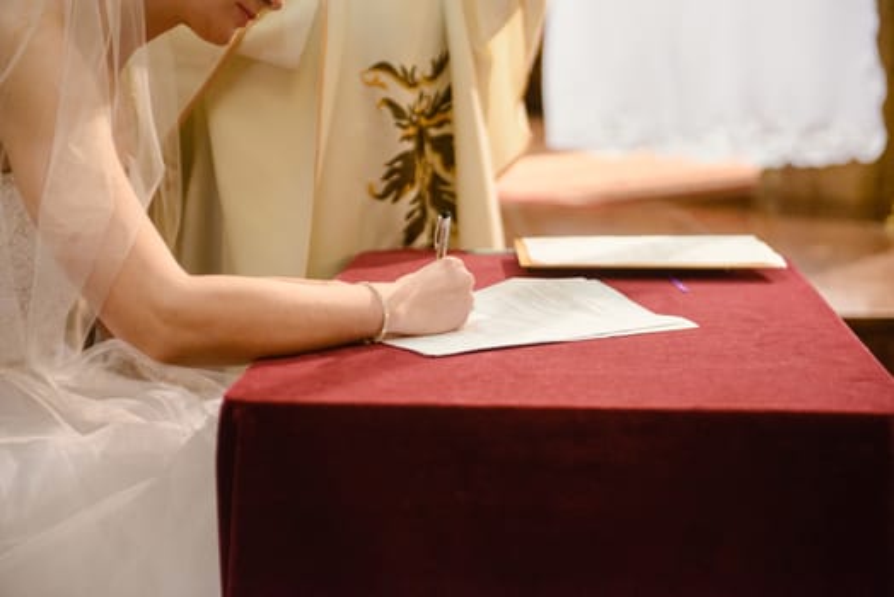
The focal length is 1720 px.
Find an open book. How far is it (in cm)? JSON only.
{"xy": [649, 251], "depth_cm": 186.5}
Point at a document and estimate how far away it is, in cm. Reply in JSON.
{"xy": [543, 316], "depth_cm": 161.0}
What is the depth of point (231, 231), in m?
1.971
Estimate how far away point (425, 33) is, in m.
2.059
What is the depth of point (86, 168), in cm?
150.6
